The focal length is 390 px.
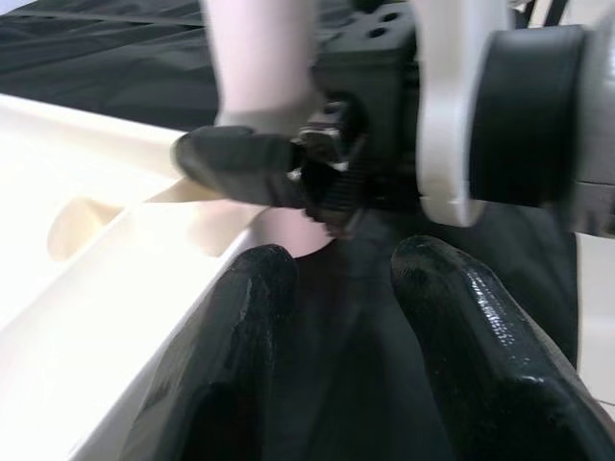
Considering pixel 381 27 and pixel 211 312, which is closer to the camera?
pixel 211 312

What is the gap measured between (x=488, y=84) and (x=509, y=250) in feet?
0.384

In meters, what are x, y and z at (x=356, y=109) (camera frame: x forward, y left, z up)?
(0.102, -0.012, 0.031)

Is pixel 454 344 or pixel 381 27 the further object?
pixel 381 27

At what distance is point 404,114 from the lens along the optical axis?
0.099m

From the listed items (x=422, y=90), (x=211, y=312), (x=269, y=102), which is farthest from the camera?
(x=269, y=102)

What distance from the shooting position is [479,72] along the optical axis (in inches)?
3.47

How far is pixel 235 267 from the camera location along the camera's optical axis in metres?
0.085

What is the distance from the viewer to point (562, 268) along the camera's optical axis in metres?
0.181

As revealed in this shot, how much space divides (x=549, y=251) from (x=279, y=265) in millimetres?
153

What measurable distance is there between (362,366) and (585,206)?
0.096 m

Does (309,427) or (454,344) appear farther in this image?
(309,427)

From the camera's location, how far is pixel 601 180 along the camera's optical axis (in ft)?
0.245

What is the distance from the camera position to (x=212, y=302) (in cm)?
7.0

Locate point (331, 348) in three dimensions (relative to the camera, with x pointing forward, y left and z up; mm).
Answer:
(154, -8, -46)

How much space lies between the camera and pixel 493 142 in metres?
0.089

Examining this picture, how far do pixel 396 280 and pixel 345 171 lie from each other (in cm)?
3.1

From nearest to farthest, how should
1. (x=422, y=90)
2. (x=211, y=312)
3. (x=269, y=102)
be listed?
1. (x=211, y=312)
2. (x=422, y=90)
3. (x=269, y=102)

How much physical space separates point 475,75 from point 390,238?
110mm

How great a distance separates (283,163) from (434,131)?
3.7 cm

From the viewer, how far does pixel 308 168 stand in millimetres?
100

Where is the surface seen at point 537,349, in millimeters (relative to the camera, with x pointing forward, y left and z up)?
(58, -34, -18)

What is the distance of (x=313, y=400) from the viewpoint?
139 mm
